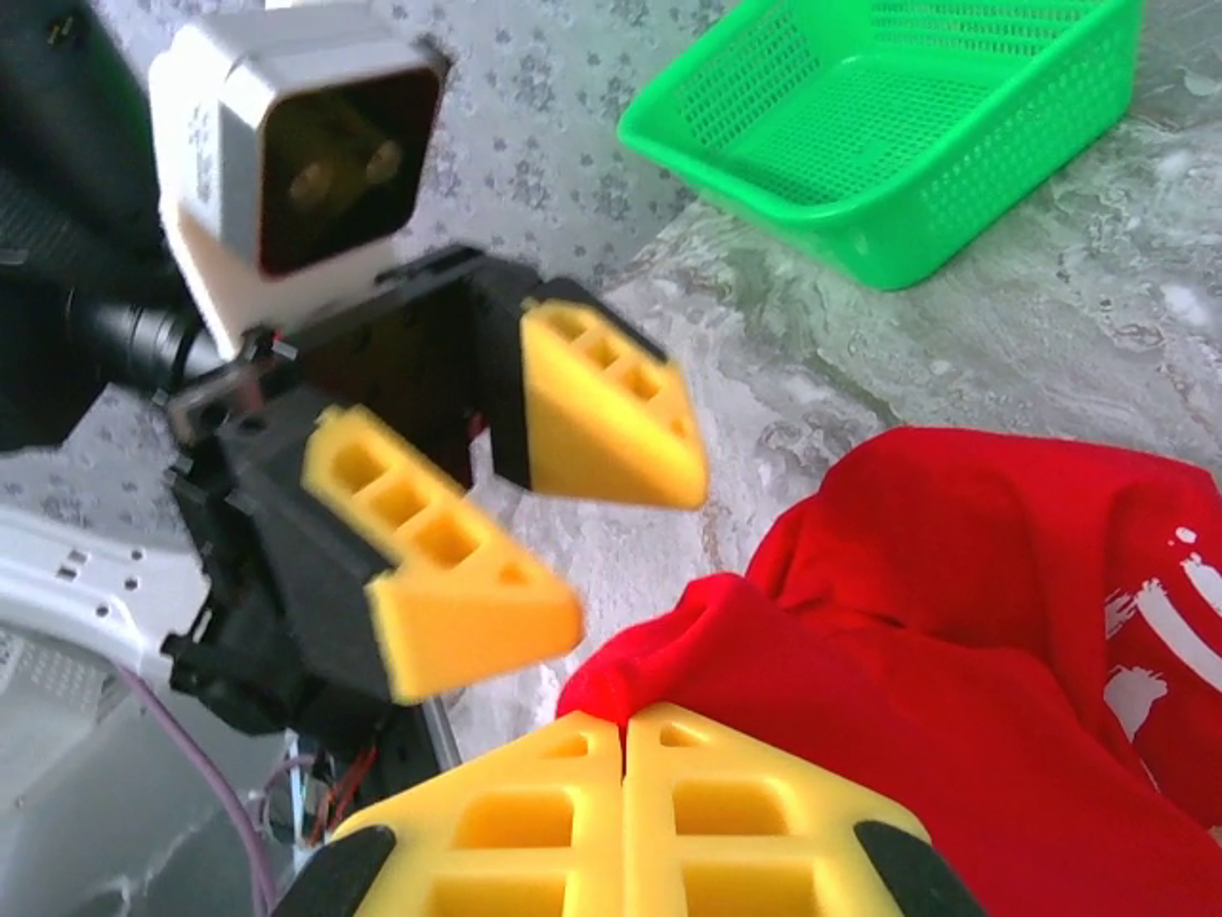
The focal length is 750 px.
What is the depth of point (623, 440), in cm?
18.6
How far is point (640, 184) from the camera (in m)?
0.749
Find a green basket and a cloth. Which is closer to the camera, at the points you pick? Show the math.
Green basket: at (871, 132), depth ≈ 59.6 cm
Cloth: at (978, 629), depth ≈ 28.3 cm
Comparison: 28.3 < 59.6
Answer: cloth
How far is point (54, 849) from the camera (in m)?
0.646
